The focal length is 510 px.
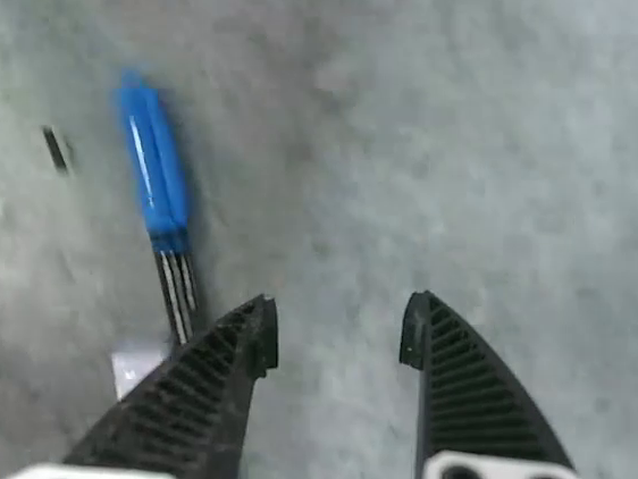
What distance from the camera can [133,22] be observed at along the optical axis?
145 mm

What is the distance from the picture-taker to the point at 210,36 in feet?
0.476

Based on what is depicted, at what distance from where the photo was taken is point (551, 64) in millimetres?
142

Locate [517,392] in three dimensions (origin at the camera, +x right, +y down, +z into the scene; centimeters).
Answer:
(3.5, 2.7, 9.2)

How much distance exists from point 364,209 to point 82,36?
9.4 cm

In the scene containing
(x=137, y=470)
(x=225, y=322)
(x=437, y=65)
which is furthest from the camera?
(x=437, y=65)

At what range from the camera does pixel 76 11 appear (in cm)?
14.6

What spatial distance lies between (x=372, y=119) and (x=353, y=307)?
55 millimetres

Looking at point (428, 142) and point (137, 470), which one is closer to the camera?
point (137, 470)

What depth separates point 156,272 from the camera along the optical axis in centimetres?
15.6

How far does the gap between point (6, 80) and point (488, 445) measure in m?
0.157

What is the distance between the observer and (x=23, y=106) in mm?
151

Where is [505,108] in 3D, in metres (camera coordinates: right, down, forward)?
(0.052, -0.036, 0.144)

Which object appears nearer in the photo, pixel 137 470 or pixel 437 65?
pixel 137 470

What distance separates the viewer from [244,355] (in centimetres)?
11.0

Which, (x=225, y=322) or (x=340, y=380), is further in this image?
(x=340, y=380)

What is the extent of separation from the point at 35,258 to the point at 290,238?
7.8cm

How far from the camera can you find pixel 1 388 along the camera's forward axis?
0.165m

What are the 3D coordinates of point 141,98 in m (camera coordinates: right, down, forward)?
(-0.048, -0.038, 0.140)

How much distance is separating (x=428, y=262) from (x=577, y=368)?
0.055m

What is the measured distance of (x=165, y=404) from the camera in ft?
0.307

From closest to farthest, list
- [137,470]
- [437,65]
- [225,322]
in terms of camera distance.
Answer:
[137,470] → [225,322] → [437,65]

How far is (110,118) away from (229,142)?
0.035m
